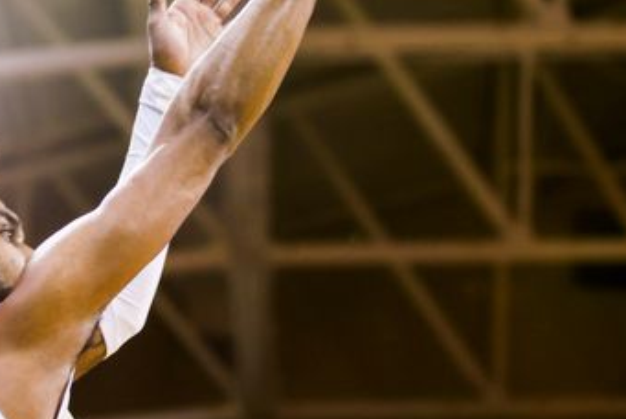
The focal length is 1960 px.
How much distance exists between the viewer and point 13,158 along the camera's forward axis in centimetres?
1340

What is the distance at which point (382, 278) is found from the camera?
53.8ft

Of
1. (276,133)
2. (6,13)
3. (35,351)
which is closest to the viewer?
(35,351)

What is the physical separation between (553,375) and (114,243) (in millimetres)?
13379

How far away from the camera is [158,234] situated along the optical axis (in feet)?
9.34

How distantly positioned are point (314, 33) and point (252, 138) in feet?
3.06

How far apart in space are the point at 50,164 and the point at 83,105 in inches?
22.4

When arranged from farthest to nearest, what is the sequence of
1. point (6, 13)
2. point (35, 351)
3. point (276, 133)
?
point (276, 133) → point (6, 13) → point (35, 351)

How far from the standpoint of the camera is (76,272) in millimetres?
2797

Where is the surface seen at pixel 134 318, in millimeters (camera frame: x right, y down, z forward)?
(-295, 182, 3242)

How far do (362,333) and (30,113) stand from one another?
3.87 meters

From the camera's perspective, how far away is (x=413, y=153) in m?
15.8

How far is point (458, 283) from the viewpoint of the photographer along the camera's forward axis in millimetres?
16185

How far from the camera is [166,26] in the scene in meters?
3.38

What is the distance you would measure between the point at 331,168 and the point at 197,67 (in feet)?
34.3

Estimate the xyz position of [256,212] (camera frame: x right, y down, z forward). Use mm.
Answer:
(-351, 17, 12071)

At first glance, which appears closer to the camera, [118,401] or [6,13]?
[6,13]

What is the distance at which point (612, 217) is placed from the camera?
1631cm

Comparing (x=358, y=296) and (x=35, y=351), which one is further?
(x=358, y=296)

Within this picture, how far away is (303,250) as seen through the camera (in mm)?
12222

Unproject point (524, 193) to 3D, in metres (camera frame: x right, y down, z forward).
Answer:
(1.27, -0.10, 11.94)

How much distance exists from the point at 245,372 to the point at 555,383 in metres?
3.38

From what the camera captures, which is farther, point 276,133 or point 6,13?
point 276,133
